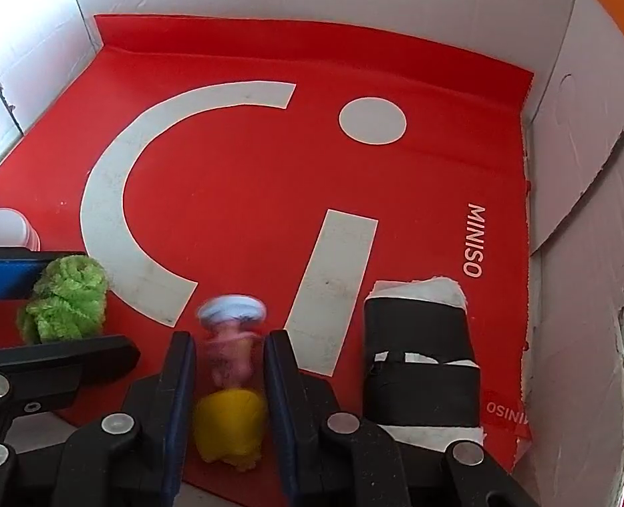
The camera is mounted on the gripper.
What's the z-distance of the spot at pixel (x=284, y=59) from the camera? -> 8.1 inches
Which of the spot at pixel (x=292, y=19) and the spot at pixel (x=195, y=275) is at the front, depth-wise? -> the spot at pixel (x=195, y=275)
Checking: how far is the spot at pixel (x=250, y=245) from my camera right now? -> 6.0 inches
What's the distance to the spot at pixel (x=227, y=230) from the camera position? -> 6.1 inches
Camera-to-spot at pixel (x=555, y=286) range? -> 5.2 inches
